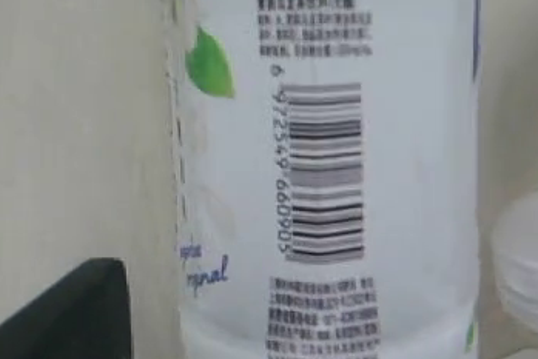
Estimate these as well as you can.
Query: From the wrist camera view, how far is the barcode-label bottle at (319, 228) from the fingertips (centimetres)?
Result: 1.7 centimeters
